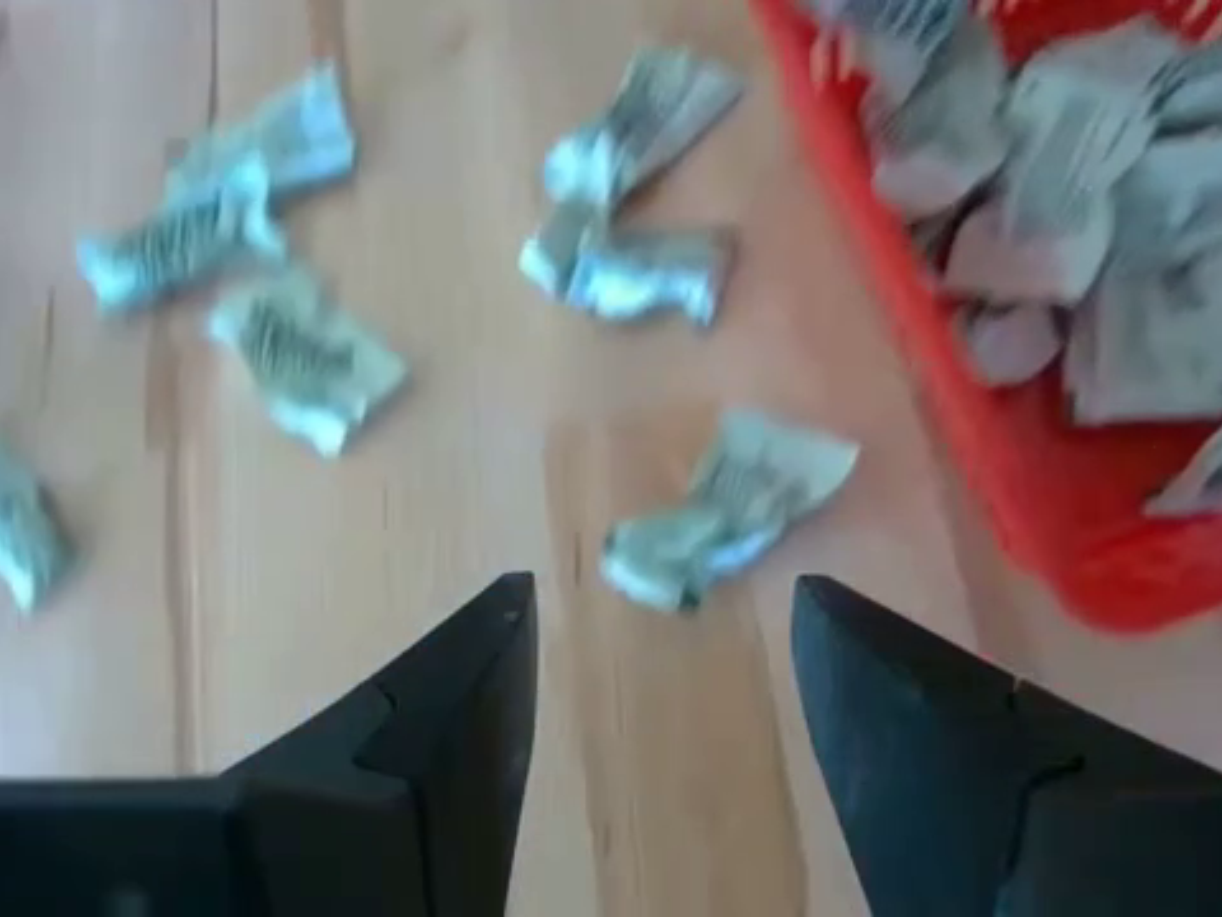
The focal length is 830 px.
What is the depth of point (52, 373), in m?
0.236
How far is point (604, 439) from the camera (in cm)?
19.8
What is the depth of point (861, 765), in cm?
8.5
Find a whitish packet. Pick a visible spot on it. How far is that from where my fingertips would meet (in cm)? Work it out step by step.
Where the fingertips would meet: pixel (669, 610), depth ≈ 11.0 cm
Whitish packet: pixel (775, 469), depth ≈ 18.2 cm
Ahead = object depth - fingertip depth = 18.2 - 11.0 = 7.2 cm
Right of the fingertips ≈ 3.0 cm
Down from the fingertips ≈ -1.8 cm
Straight-line distance = √(ahead² + right² + down²) = √(7.2² + 3.0² + (-1.8)²) = 8.0 cm
